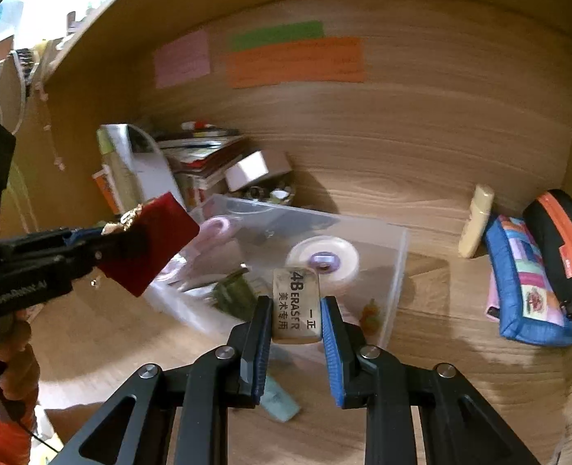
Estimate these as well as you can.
Camera-to-spot at [369, 378] range?
a. 6.6 centimetres b. 10.8 centimetres

a. 6.6 centimetres

Length of the straight line joining the spot at [451, 127] and the spot at [369, 378]?
a. 66.5 centimetres b. 45.8 centimetres c. 31.6 centimetres

c. 31.6 centimetres

Do you think the spot at [451, 127] or the spot at [169, 247] is closer to the camera?
a. the spot at [169, 247] b. the spot at [451, 127]

a. the spot at [169, 247]

From this vantage point, how far off is the spot at [373, 310]?
a. 46.9 centimetres b. 24.7 centimetres

b. 24.7 centimetres

Range to the spot at [423, 110]?
a. 12.9 centimetres b. 6.5 centimetres c. 51.0 centimetres d. 25.6 centimetres

d. 25.6 centimetres

